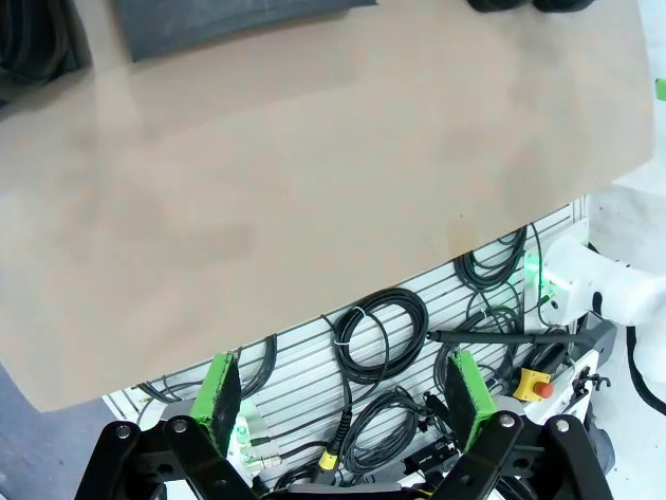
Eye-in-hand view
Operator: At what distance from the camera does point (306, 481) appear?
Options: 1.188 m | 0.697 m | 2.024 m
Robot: 0.697 m
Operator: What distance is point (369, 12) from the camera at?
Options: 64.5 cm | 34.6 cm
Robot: 34.6 cm
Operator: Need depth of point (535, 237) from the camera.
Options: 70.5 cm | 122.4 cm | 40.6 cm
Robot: 70.5 cm
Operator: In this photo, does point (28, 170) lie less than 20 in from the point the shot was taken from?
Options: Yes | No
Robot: Yes
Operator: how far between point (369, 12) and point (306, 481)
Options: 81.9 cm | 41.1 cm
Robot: 81.9 cm
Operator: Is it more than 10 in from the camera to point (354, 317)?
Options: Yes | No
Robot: Yes
